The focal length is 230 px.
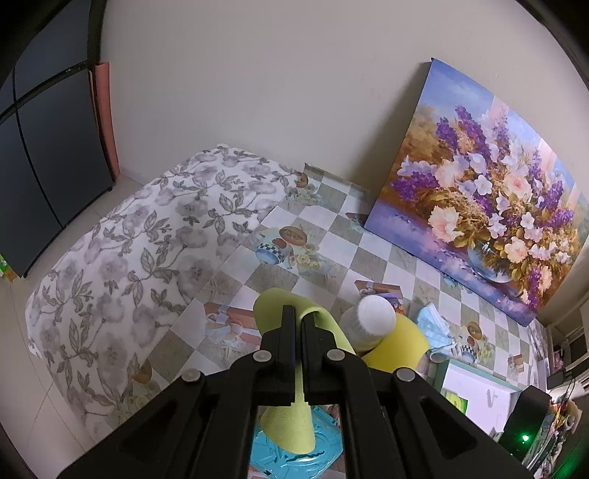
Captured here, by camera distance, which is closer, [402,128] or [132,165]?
[402,128]

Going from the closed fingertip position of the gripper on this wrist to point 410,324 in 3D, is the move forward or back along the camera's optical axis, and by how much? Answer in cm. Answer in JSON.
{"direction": "forward", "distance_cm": 12.1}

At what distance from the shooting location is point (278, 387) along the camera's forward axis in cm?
6.7

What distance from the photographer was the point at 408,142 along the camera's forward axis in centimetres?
33.9

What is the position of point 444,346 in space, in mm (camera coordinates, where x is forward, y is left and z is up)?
(287, -248, -153)

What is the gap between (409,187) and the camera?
0.38 m

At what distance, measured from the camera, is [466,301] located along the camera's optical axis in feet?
1.24

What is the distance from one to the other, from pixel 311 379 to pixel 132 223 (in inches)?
17.88

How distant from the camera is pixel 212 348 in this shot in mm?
267

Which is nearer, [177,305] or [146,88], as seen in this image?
[177,305]

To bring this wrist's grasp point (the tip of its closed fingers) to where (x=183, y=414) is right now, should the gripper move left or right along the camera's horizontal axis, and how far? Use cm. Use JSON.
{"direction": "left", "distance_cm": 3.2}

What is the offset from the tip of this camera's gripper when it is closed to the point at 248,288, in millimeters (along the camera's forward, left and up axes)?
(201, 67, -18)

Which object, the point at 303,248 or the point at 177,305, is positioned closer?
the point at 177,305

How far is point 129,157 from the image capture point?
0.93 meters

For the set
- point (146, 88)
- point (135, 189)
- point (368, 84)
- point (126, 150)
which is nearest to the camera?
point (368, 84)

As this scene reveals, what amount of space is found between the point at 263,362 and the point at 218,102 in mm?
688

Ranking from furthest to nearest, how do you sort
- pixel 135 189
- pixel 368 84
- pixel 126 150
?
pixel 135 189, pixel 126 150, pixel 368 84

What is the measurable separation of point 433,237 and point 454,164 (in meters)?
0.15

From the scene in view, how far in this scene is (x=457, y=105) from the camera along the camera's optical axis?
260mm

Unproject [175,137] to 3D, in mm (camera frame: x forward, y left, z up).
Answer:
(685, 444, 435)

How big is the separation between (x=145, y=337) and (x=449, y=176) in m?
0.57

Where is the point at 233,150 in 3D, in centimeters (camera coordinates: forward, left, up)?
(57.8, 16.9, 28.9)

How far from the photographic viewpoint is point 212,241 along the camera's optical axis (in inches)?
14.74

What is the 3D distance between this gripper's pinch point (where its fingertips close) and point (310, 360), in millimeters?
51

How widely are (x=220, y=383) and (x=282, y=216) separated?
389 mm

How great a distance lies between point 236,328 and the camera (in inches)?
11.47

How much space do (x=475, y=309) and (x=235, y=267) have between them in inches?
19.99
